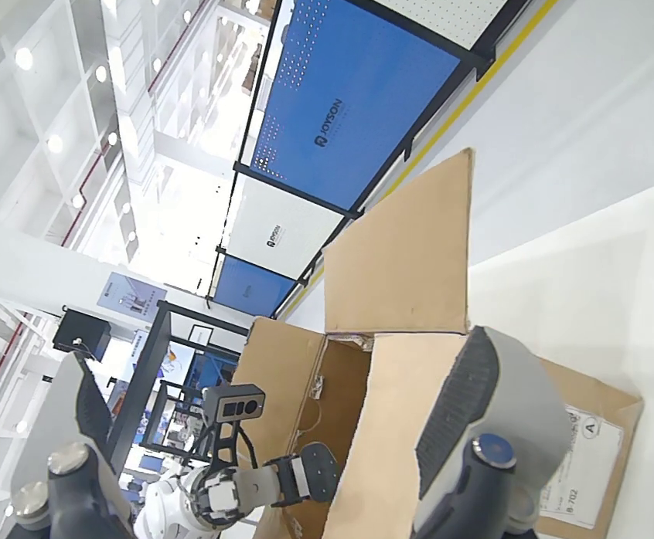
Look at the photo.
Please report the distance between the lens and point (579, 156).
128.5 centimetres.

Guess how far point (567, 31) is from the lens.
161.6 centimetres.

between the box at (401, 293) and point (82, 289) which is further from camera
Point (82, 289).

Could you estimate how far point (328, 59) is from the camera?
225.2 centimetres.

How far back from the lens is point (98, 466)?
7.0 centimetres.

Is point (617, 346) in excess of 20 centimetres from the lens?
Yes.

